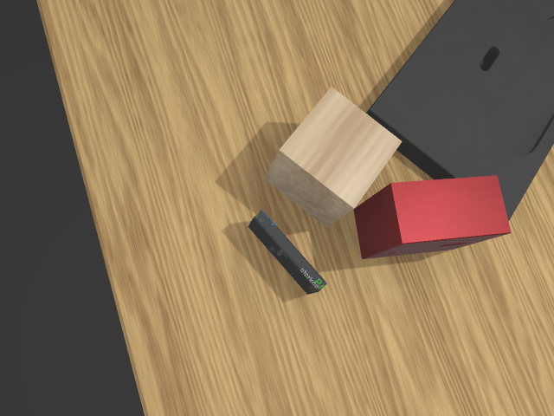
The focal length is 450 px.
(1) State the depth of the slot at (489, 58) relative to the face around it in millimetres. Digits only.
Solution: 12
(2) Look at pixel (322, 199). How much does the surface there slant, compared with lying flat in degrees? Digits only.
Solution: 90
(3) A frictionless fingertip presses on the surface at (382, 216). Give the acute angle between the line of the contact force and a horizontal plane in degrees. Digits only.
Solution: 0
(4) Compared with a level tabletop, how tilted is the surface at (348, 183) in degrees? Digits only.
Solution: 0
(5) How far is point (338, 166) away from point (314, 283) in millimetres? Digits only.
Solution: 61
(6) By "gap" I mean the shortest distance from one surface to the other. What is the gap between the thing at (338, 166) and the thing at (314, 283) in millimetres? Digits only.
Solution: 23
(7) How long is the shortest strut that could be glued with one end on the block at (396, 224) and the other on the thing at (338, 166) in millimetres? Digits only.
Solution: 6
